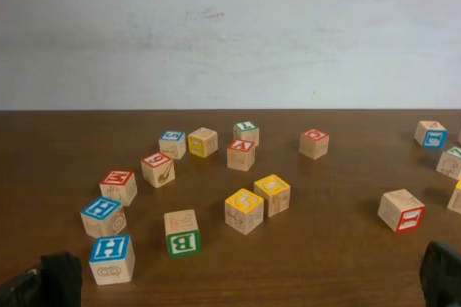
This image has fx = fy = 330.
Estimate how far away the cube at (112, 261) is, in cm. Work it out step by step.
Physical size ≈ 4.0 cm
Endpoints: (109, 237), (115, 283)
Size in the image = √((115 - 109)² + (283 - 237)²) = 46 px
Distance from the camera = focal length × physical size / size in the image = 330 × 4.0 / 46 = 28.7 cm
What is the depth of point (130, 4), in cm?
52.9
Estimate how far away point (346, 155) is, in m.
0.475
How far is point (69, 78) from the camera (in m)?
0.593
